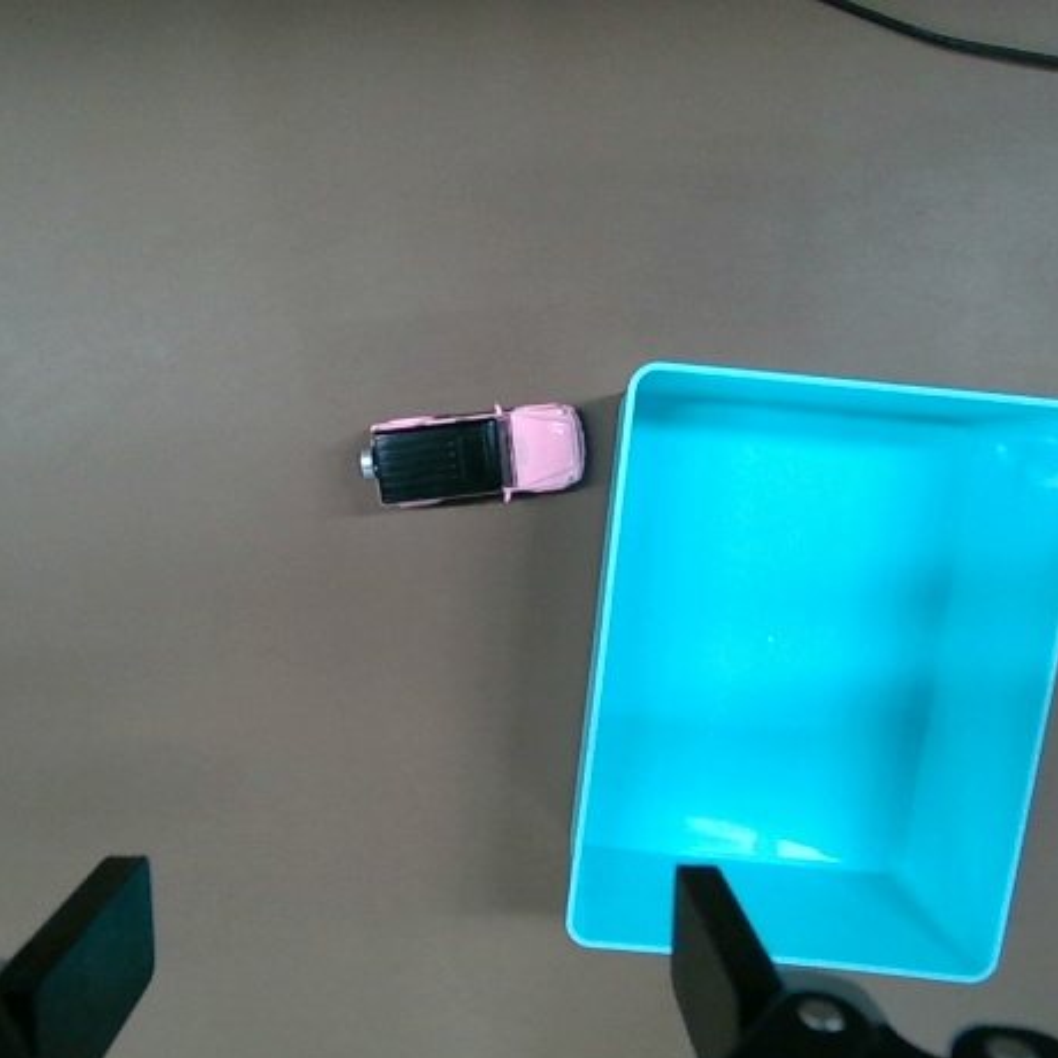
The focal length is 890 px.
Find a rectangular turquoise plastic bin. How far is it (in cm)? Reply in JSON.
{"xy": [838, 573], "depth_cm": 55.3}
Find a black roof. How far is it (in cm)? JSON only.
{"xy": [424, 461], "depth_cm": 51.8}
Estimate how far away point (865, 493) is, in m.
0.546
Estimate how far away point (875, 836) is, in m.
0.577
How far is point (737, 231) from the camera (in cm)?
52.9
